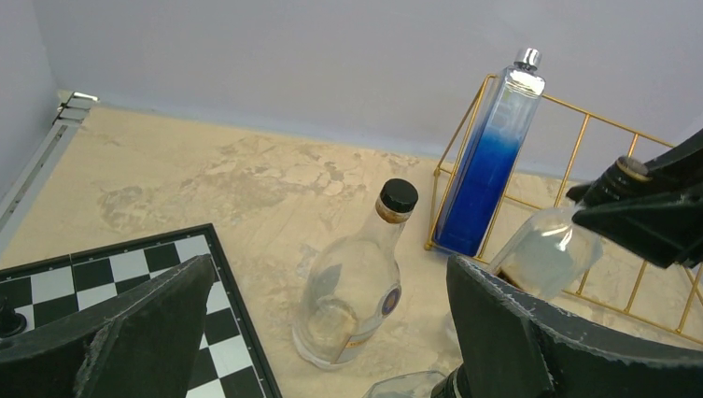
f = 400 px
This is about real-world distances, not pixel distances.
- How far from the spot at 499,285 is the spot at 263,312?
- 0.410 m.
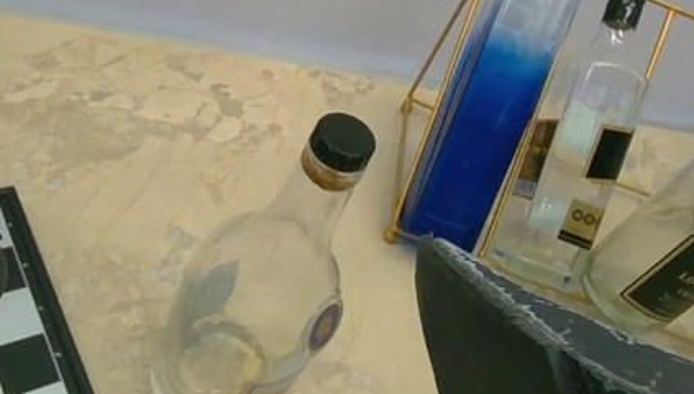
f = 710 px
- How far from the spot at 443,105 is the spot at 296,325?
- 0.308 m.
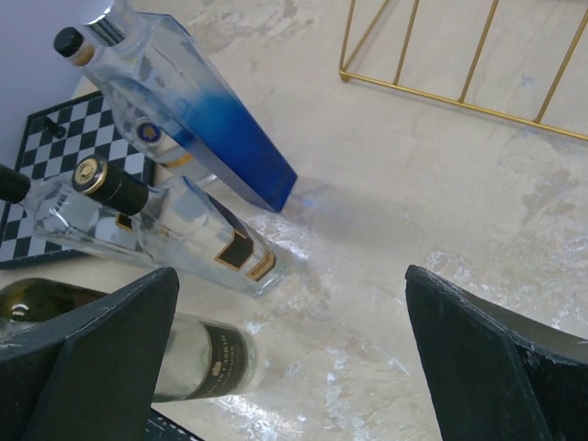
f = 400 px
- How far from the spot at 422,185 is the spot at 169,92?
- 0.297 m.
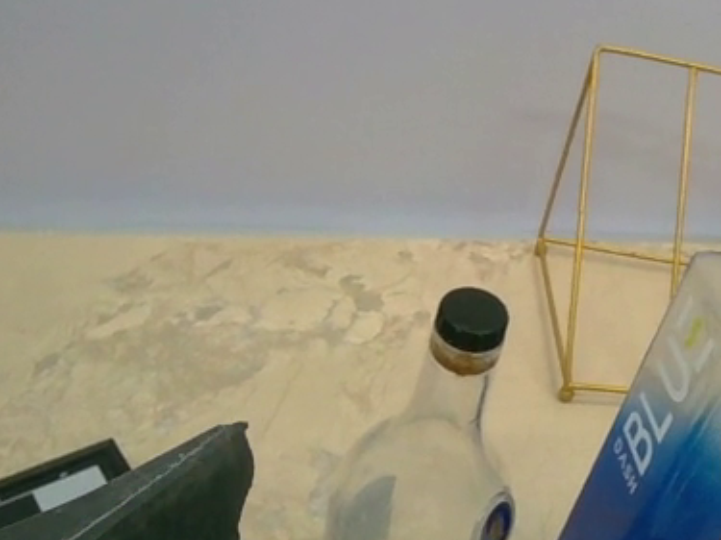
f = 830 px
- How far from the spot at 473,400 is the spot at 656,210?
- 0.567 m.
